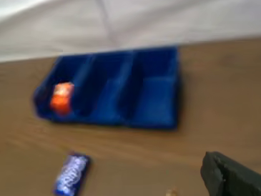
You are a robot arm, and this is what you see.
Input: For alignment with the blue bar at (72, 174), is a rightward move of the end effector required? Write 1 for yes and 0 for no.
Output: 0
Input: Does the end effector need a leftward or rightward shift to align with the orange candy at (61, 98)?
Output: For the orange candy at (61, 98), it's left.
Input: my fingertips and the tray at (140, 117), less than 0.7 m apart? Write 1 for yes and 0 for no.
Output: 1
